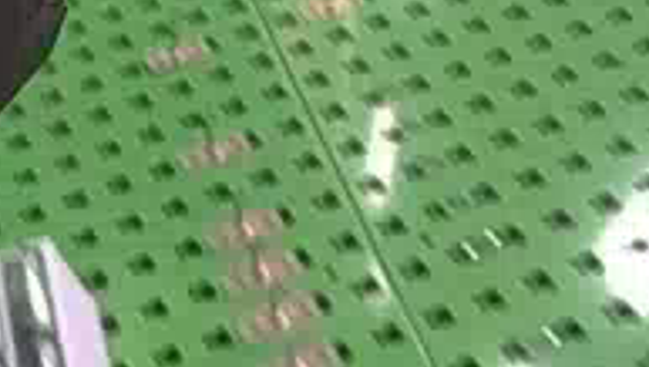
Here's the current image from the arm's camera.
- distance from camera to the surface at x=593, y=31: 0.873 metres
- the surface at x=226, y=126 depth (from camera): 0.808 metres
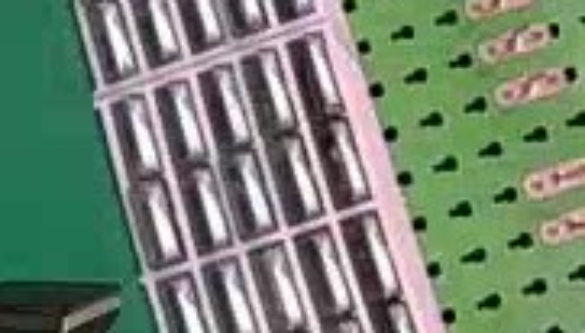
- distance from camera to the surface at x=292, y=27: 0.615 metres
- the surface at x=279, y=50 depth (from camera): 0.616 metres
